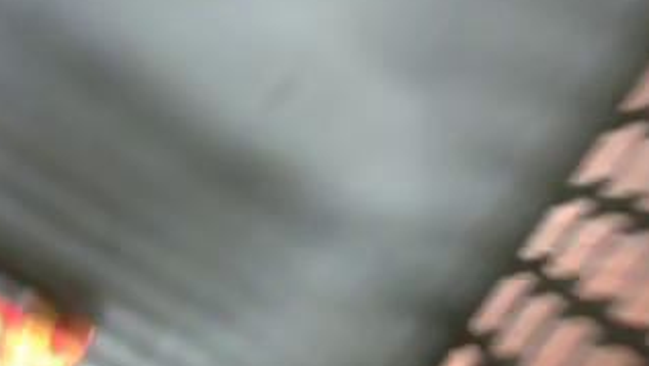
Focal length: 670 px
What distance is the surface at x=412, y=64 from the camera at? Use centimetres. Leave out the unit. 26.4
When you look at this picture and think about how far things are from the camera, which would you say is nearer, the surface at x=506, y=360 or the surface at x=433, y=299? surface at x=506, y=360
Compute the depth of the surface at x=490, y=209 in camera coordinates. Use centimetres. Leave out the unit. 27.2
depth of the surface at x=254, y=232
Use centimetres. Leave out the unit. 27.4
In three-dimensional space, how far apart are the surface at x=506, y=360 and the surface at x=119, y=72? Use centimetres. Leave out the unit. 18.0
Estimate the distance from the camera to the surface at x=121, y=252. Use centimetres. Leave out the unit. 27.3
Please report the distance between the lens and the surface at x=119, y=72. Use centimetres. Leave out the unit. 26.2
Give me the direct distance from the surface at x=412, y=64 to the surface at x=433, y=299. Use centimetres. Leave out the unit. 9.8
